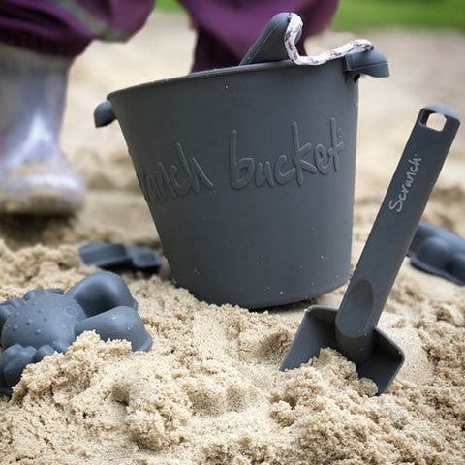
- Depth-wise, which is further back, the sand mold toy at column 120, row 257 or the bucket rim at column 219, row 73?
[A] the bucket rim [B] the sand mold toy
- B
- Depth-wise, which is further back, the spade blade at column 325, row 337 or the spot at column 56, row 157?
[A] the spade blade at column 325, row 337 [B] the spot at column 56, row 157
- B
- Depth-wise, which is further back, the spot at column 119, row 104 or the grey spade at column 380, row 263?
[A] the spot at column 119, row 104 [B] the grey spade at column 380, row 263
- A
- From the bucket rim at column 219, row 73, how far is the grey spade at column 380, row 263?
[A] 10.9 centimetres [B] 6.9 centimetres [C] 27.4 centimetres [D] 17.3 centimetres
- D
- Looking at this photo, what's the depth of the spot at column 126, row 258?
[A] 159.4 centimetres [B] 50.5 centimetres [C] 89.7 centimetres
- C
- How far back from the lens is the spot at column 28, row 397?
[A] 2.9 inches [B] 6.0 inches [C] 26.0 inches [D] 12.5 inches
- C
